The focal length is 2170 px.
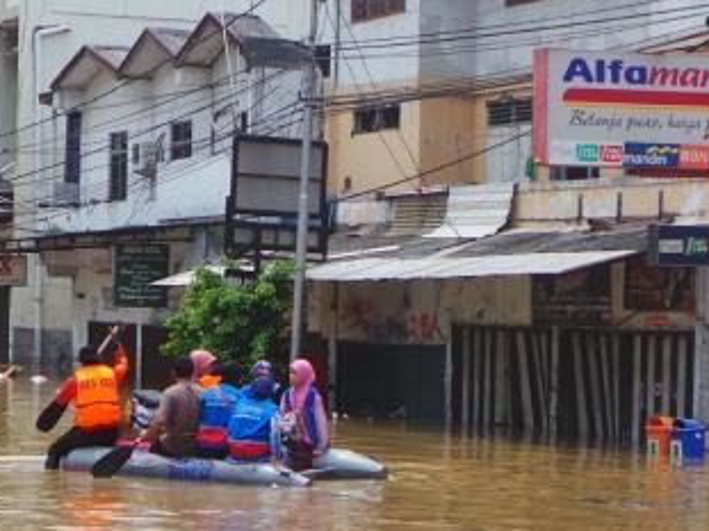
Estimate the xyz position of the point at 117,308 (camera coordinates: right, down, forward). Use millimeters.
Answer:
(-5207, 951, 47530)

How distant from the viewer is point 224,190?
137ft

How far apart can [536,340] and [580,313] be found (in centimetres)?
179

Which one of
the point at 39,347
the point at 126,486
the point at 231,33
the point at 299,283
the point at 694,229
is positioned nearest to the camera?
the point at 126,486

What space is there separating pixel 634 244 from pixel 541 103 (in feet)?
7.93

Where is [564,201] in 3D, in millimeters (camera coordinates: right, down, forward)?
(3105, -945, 32094)

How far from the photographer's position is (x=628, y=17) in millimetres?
33892

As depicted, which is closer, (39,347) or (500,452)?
(500,452)

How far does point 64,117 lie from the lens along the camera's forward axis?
173 feet

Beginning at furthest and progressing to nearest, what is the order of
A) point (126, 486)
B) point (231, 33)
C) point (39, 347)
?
point (39, 347)
point (231, 33)
point (126, 486)

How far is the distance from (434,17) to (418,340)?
6.10m

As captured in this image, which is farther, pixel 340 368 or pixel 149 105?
pixel 149 105

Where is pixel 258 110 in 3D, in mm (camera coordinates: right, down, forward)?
(-1886, -3053, 42696)

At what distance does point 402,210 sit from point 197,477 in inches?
608

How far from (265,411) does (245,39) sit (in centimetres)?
2158

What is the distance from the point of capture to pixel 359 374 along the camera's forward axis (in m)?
37.4

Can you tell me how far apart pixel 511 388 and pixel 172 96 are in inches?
603

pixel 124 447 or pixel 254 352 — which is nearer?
pixel 124 447

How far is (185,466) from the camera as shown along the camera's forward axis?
70.1ft

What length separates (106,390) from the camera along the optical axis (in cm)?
2213

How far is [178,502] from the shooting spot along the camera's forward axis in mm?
19620

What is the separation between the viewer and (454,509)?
19990 millimetres

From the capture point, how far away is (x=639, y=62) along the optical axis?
2726cm
